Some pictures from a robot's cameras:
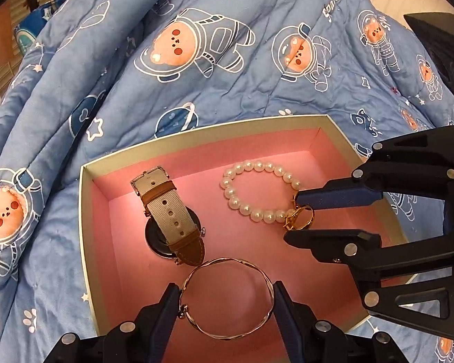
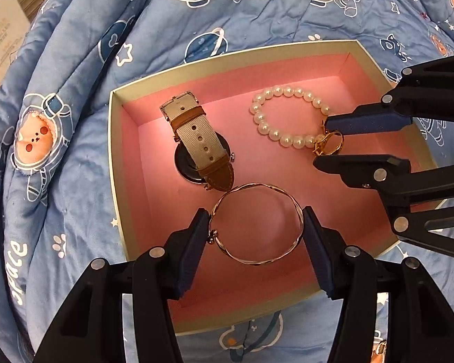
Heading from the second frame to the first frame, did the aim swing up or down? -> Up
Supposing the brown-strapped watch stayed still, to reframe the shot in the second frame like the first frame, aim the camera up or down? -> Up
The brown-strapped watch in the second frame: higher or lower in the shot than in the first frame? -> Higher
